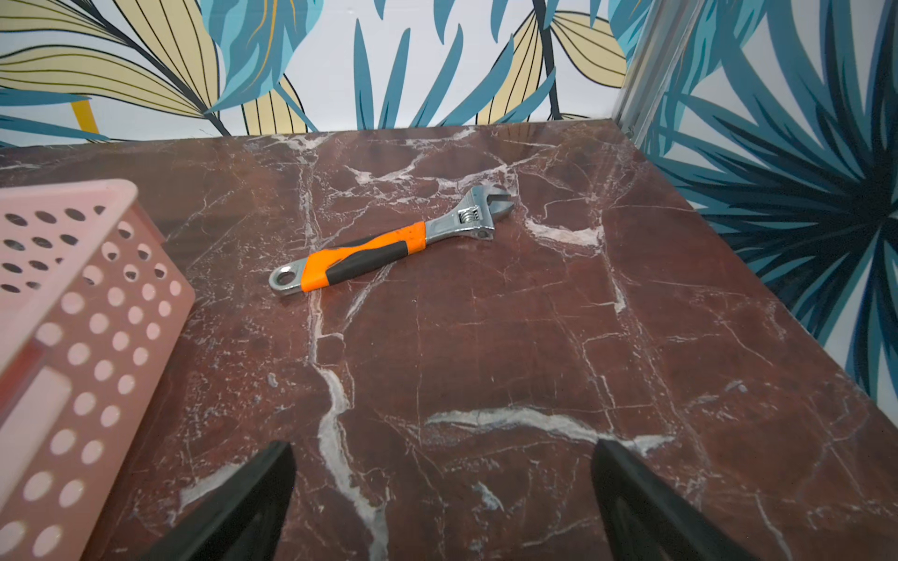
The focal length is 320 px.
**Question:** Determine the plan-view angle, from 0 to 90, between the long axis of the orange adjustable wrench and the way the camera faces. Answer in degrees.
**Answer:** 57

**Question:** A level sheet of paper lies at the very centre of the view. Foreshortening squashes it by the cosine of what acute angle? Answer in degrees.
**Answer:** 40

